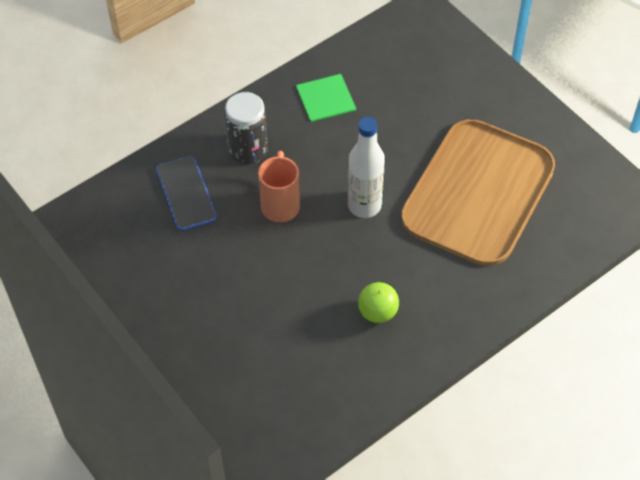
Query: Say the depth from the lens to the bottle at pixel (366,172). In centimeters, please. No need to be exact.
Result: 219 cm
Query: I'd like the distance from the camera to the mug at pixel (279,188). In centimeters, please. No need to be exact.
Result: 222 cm
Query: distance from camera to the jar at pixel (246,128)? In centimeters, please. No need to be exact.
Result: 228 cm
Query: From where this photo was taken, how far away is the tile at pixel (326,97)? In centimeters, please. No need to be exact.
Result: 246 cm
